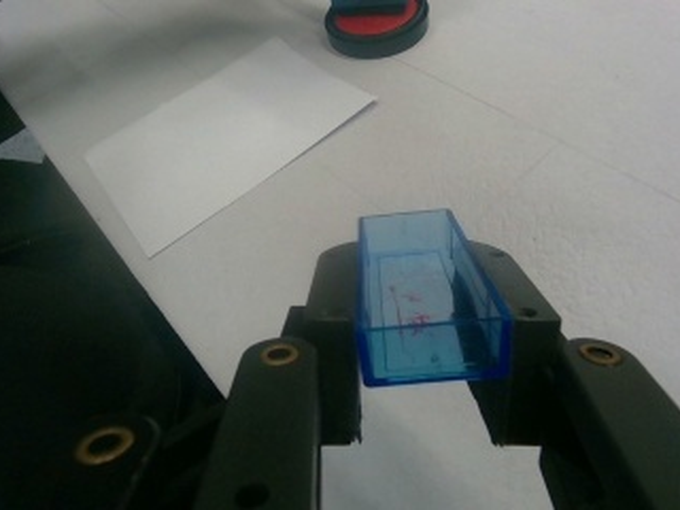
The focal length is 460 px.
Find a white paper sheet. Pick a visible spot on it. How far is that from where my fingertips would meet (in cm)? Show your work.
Where the fingertips would meet: at (405, 281), depth: about 11.2 cm
White paper sheet: at (192, 156), depth: about 26.9 cm
Ahead = object depth - fingertip depth = 26.9 - 11.2 = 15.7 cm
Right of the fingertips: about -11.2 cm
Down from the fingertips: about -6.4 cm
Total distance = sqrt(ahead^2 + right^2 + down^2) = sqrt(15.7^2 + (-11.2)^2 + (-6.4)^2) = 20.3 cm
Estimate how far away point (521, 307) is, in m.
0.076
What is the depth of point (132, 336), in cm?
22.8
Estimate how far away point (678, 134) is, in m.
0.227
